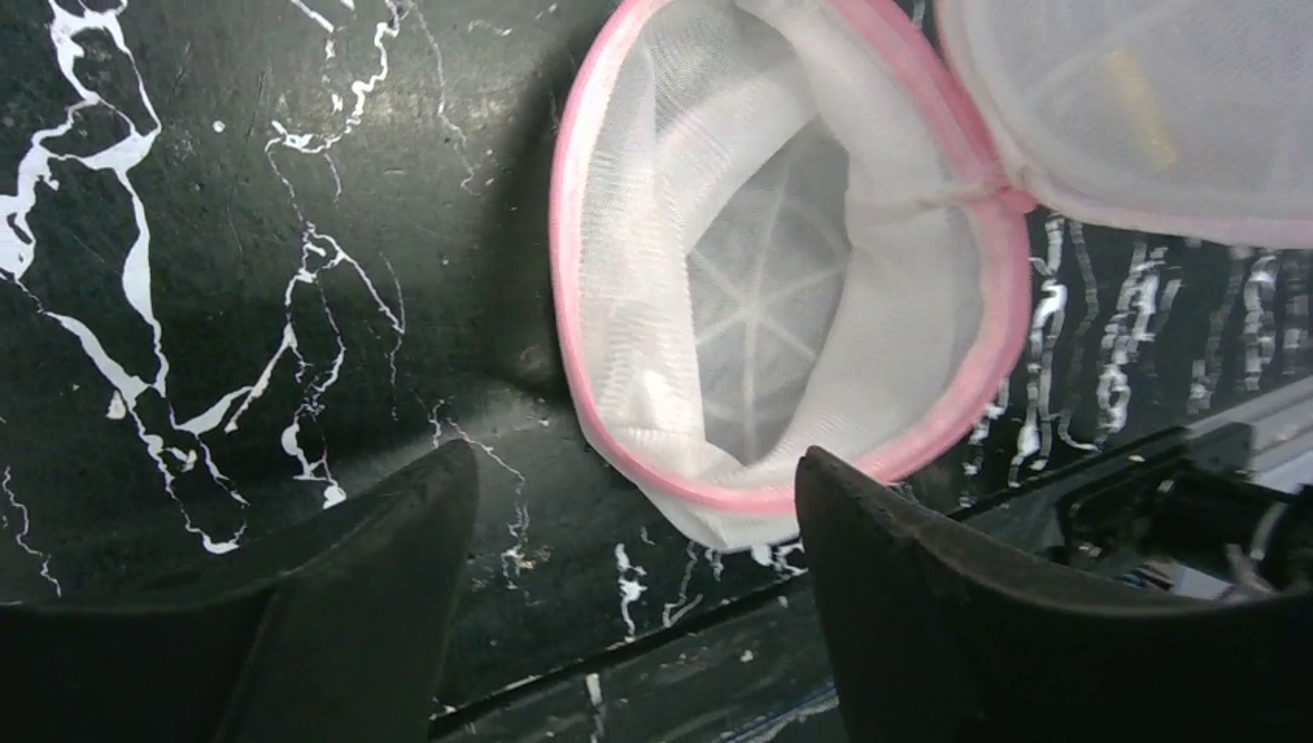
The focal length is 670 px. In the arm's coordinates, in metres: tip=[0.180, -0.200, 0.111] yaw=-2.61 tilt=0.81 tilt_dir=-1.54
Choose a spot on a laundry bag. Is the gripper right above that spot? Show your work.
Laundry bag: at (799, 178)
Spot straight below the gripper: (515, 382)
Offset right in the picture ~ 0.118 m
Offset up in the picture ~ 0.074 m
Picture right, in the arm's axes = (cos(yaw), sin(yaw)) = (cos(-2.61), sin(-2.61)) = (-0.862, -0.507)
Picture up, in the arm's axes = (-sin(yaw), cos(yaw)) = (0.507, -0.862)
Move = offset right * picture right + offset up * picture up = 0.118 * (-0.862, -0.507) + 0.074 * (0.507, -0.862) = (-0.064, -0.124) m
Target = tip + move = (0.180, -0.200) + (-0.064, -0.124) = (0.116, -0.324) m
Length of the move = sqrt((-0.064)**2 + (-0.124)**2) = 0.140 m
Lined up (within 0.02 m)? 0.140 >= 0.02, so no
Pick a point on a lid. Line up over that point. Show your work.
Lid: at (1141, 96)
Spot straight below the gripper: (515, 382)
Offset right in the picture ~ 0.128 m
Offset up in the picture ~ 0.084 m
Picture right, in the arm's axes = (cos(yaw), sin(yaw)) = (cos(-2.61), sin(-2.61)) = (-0.862, -0.507)
Picture up, in the arm's axes = (-sin(yaw), cos(yaw)) = (0.507, -0.862)
Move = offset right * picture right + offset up * picture up = 0.128 * (-0.862, -0.507) + 0.084 * (0.507, -0.862) = (-0.068, -0.137) m
Target = tip + move = (0.180, -0.200) + (-0.068, -0.137) = (0.112, -0.337) m
Length of the move = sqrt((-0.068)**2 + (-0.137)**2) = 0.153 m
Lined up to begin with (within 0.02 m)? 0.153 >= 0.02, so no
